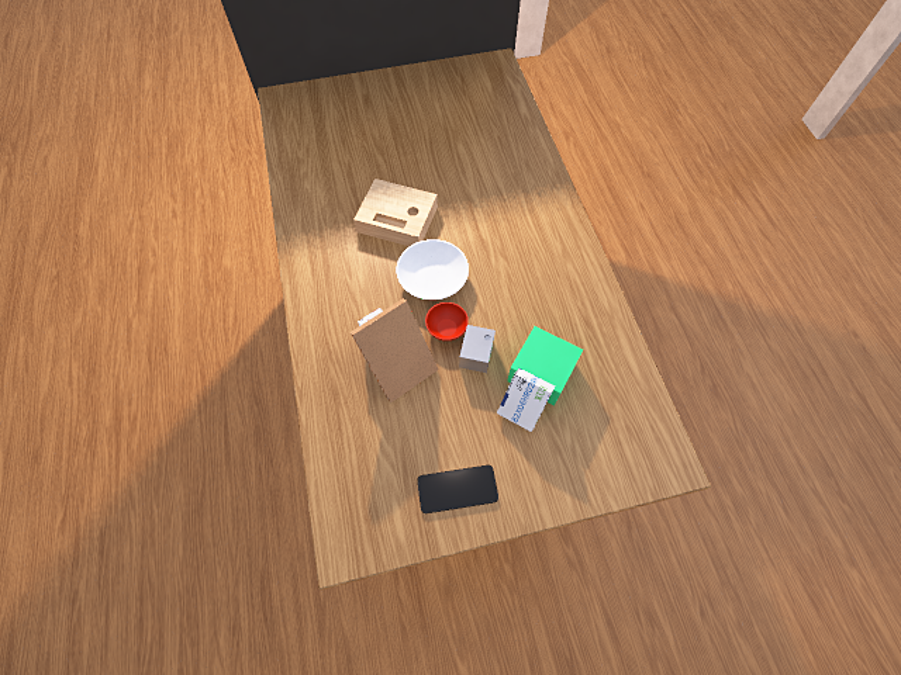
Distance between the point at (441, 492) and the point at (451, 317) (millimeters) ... 376mm
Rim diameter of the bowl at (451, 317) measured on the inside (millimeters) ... 85mm
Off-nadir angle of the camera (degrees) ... 27°
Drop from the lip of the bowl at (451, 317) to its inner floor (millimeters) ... 31mm
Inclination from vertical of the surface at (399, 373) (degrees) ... 33°
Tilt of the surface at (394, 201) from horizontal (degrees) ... 0°
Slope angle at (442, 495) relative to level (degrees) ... 0°
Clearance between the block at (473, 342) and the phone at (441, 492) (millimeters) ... 193mm
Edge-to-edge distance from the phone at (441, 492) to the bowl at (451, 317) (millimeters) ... 263mm
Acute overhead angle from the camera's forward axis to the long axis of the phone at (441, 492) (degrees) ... 81°
